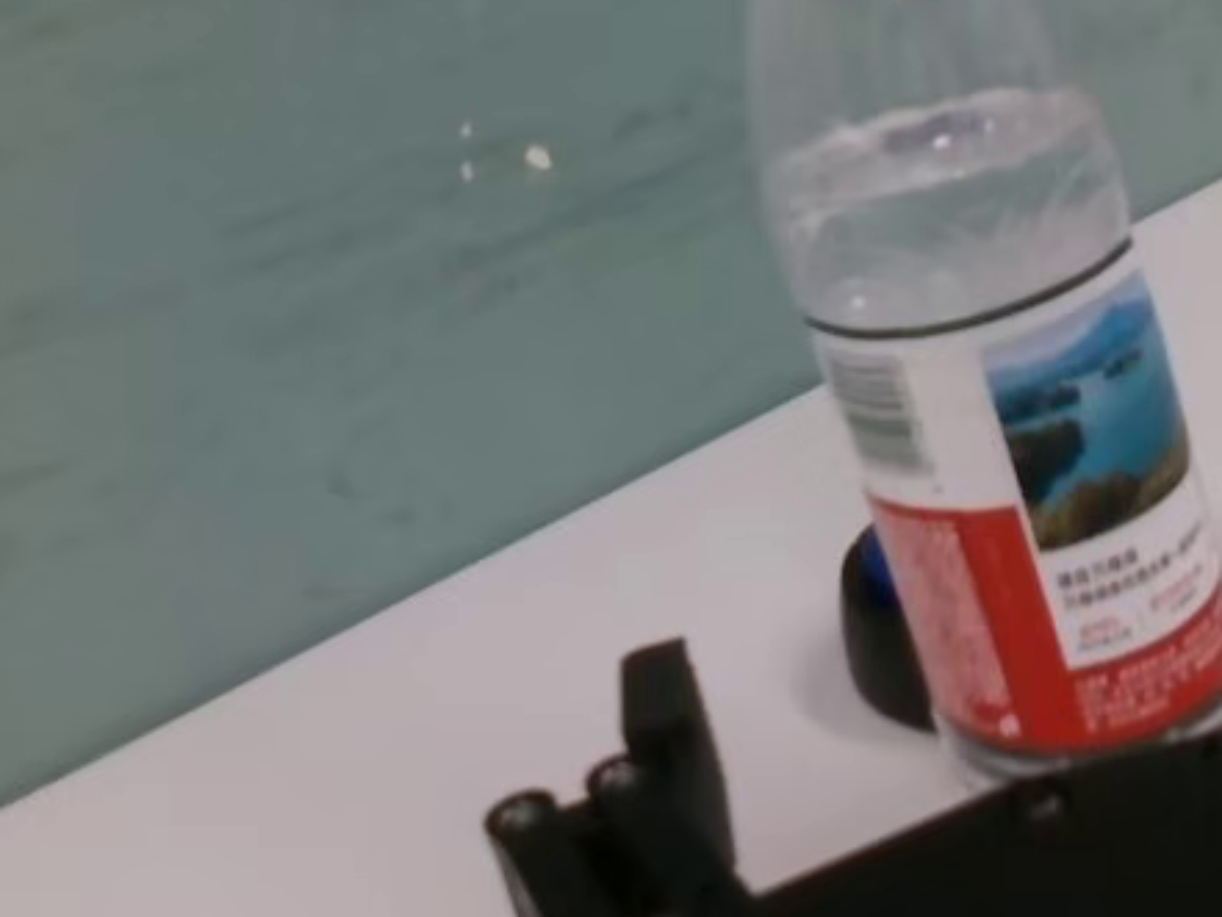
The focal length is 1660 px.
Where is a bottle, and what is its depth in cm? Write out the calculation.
Pixel: (987, 300)
Opposite edges: (796, 302), (1124, 190)
Apparent size = √((1124 - 796)² + (302 - 190)²) = 347 px
Physical size ≈ 6.2 cm
Depth = focal length · physical size / apparent size = 1660 · 6.2 / 347 = 29.7 cm
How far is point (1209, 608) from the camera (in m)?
0.314
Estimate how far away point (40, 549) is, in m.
0.518
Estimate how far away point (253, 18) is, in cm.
52.7
